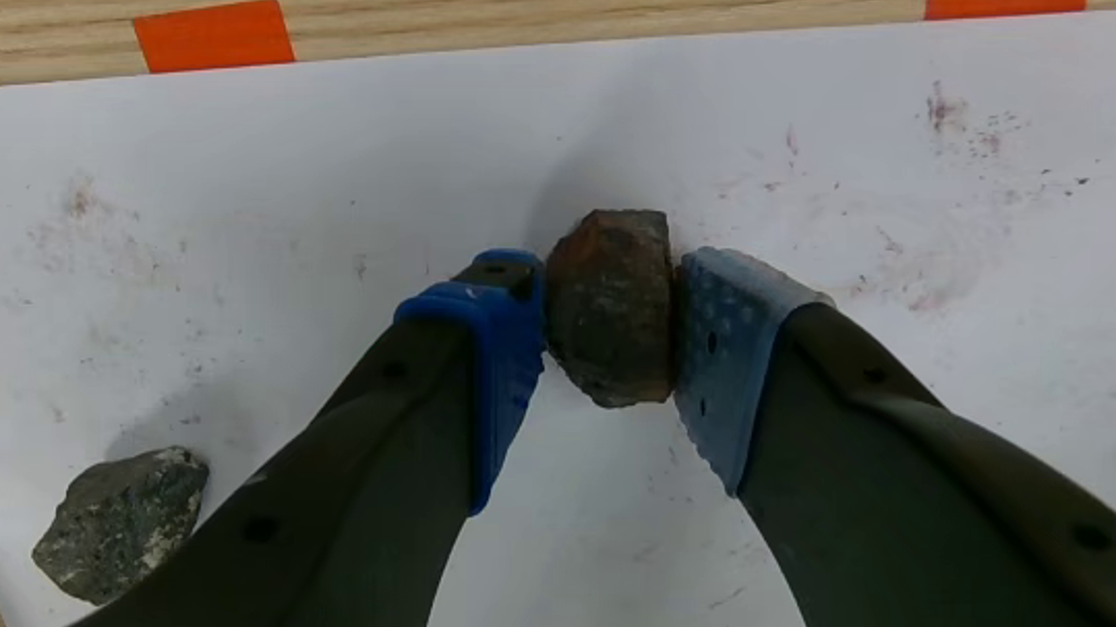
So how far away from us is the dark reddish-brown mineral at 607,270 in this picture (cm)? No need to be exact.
12 centimeters.

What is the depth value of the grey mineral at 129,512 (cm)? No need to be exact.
12 centimeters.

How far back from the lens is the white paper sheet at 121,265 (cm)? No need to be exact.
12 centimeters.

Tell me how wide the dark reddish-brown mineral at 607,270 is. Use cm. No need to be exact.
2 centimeters.

